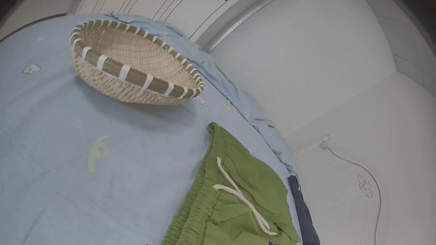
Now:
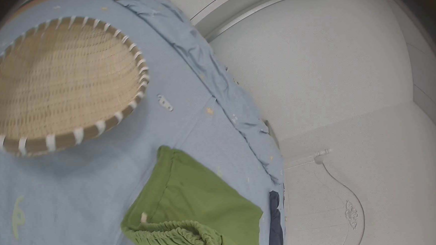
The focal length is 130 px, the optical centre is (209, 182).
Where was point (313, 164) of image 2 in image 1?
[320, 150]
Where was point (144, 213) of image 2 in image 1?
[218, 158]
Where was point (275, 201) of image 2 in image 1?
[295, 184]
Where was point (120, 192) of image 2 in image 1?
[194, 148]
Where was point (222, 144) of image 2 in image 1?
[244, 132]
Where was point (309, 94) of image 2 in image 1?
[302, 89]
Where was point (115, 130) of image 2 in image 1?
[179, 109]
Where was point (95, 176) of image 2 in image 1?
[175, 134]
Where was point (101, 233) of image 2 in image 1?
[185, 174]
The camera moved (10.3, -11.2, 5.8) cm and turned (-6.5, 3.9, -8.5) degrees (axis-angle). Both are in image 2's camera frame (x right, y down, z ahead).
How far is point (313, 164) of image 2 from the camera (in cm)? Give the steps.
Match in image 1: (320, 150)
Lens distortion: too large to triangulate
Estimated depth ~ 108.3 cm
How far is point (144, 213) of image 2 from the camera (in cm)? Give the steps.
Match in image 1: (218, 158)
Lens distortion: too large to triangulate
Estimated depth ~ 17.0 cm
